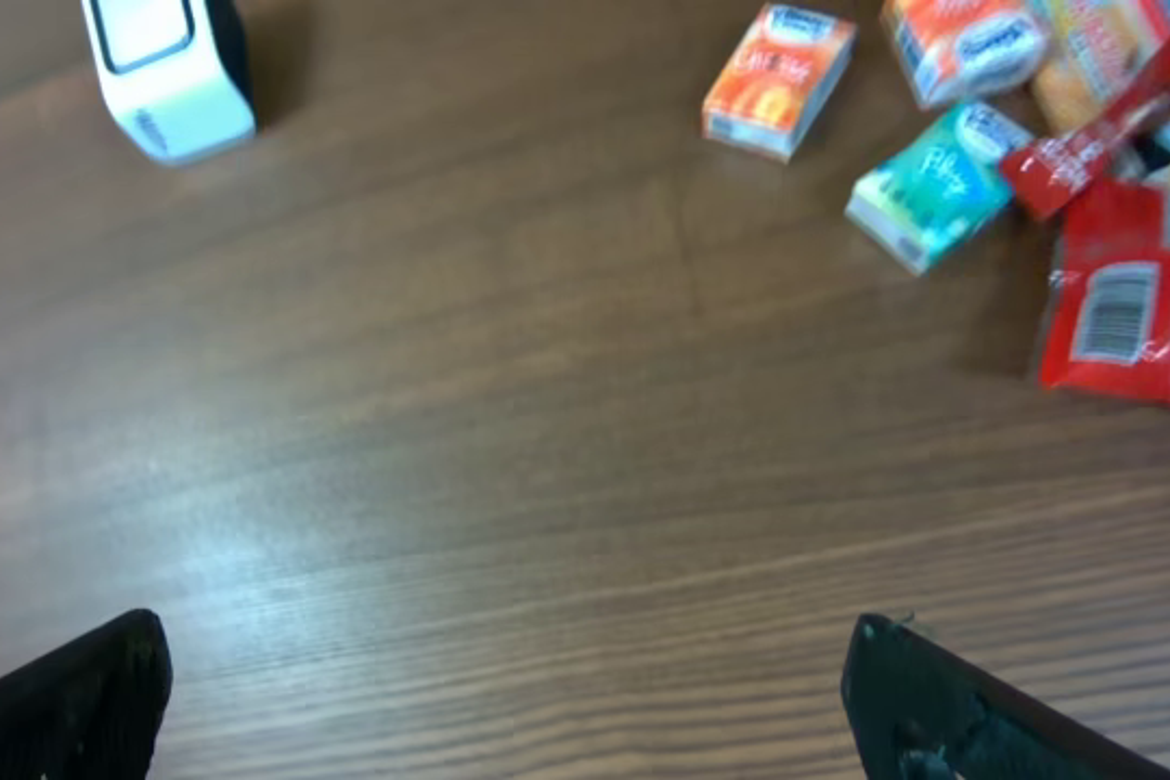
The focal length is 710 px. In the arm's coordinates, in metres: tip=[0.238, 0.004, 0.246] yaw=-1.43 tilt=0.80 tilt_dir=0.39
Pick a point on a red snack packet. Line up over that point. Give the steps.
Red snack packet: pixel (1127, 323)
Spot straight below the gripper: (643, 641)
Gap right in the image ≈ 0.201 m
Gap up in the image ≈ 0.121 m
Image right, in the arm's axes = (cos(yaw), sin(yaw)) = (cos(-1.43), sin(-1.43)) = (0.140, -0.990)
Image up, in the arm's axes = (-sin(yaw), cos(yaw)) = (0.990, 0.140)
Move = gap right × image right + gap up × image up = 0.201 × (0.140, -0.990) + 0.121 × (0.990, 0.140) = (0.148, -0.182) m
Target = tip + move = (0.238, 0.004) + (0.148, -0.182) = (0.386, -0.178) m
Length of the move = √(0.148² + (-0.182)²) = 0.235 m
Already lined up (within 0.02 m)? 0.235 ≥ 0.02, so no
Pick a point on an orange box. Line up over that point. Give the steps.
Orange box: pixel (785, 68)
Spot straight below the gripper: (643, 641)
Gap right in the image ≈ 0.092 m
Gap up in the image ≈ 0.286 m
Image right, in the arm's axes = (cos(yaw), sin(yaw)) = (cos(-1.43), sin(-1.43)) = (0.140, -0.990)
Image up, in the arm's axes = (-sin(yaw), cos(yaw)) = (0.990, 0.140)
Move = gap right × image right + gap up × image up = 0.092 × (0.140, -0.990) + 0.286 × (0.990, 0.140) = (0.296, -0.051) m
Target = tip + move = (0.238, 0.004) + (0.296, -0.051) = (0.534, -0.047) m
Length of the move = √(0.296² + (-0.051)²) = 0.300 m
Already lined up (within 0.02 m)? 0.300 ≥ 0.02, so no
